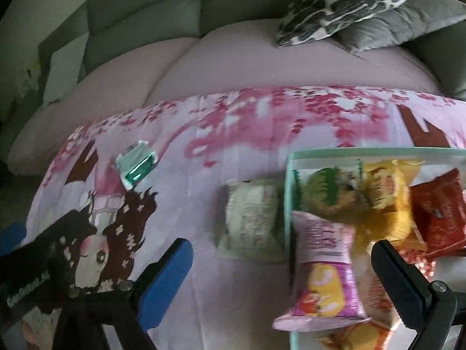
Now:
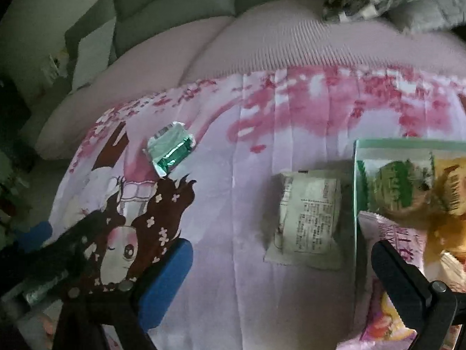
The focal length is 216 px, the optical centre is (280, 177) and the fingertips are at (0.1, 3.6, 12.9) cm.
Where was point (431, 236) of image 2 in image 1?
[359, 229]
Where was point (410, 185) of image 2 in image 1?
[336, 187]
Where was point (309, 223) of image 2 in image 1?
[250, 223]
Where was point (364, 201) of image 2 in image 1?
[297, 202]
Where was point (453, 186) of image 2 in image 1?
[377, 185]
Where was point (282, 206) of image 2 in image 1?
[228, 210]
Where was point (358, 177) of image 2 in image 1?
[293, 183]
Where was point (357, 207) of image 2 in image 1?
[290, 208]
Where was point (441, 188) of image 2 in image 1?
[367, 188]
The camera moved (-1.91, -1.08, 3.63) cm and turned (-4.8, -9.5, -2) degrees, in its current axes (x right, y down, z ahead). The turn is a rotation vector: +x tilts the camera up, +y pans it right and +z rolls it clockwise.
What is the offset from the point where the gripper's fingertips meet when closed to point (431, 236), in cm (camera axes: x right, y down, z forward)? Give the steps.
Same point in image 1: (359, 229)
Lens distortion: too large to triangulate
Depth ≈ 13.0 cm
Right of the camera ≈ 11.6 cm
Down from the camera ≈ 4.5 cm
Offset = (right, down, depth) - fingertips = (11.6, 4.5, 13.0) - (0.1, 3.6, 12.9) = (11.5, 0.9, 0.1) cm
Would closing now pinch that exact spot? no
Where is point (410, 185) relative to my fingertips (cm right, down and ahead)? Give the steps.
Same point in image 1: (336, 187)
Lens distortion: too large to triangulate
Depth ≈ 15.0 cm
Right of the camera ≈ 10.4 cm
Down from the camera ≈ 0.7 cm
Offset = (right, down, depth) - fingertips = (10.4, 0.7, 15.0) - (0.1, 3.6, 12.9) = (10.3, -2.9, 2.1) cm
Would closing now pinch that exact spot? no
